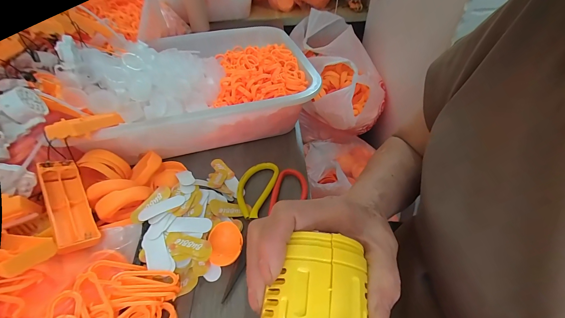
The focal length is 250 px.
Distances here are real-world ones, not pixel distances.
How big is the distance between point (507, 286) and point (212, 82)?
39.0 centimetres

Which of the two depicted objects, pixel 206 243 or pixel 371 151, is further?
pixel 371 151

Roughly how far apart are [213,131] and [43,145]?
194mm

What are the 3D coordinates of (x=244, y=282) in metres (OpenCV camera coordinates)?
(-0.039, 0.125, 0.252)

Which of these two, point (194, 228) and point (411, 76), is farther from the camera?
point (411, 76)

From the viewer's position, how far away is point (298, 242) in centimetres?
14.1

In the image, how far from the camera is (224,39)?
1.729 feet

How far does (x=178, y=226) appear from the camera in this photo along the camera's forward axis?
27.5 cm

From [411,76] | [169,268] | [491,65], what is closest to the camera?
[491,65]

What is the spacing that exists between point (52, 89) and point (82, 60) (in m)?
0.071

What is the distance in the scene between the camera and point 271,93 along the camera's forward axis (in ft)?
1.213

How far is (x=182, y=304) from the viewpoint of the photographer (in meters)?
0.245

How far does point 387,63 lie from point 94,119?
0.653 m

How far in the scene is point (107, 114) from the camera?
32.2 cm

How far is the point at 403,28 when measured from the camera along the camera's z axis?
1.948 feet

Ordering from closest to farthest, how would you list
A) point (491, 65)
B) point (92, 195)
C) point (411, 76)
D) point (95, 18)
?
point (491, 65)
point (92, 195)
point (95, 18)
point (411, 76)

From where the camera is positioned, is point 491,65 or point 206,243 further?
point 206,243

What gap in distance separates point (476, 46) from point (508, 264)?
174 mm

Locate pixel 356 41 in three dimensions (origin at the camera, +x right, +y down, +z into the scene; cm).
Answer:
(21.4, -34.1, 72.1)

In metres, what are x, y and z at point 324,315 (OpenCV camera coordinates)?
(0.020, 0.074, 0.118)

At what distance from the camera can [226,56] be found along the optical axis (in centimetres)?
48.3

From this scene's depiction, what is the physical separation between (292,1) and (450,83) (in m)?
0.781

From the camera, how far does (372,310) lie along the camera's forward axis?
132 mm
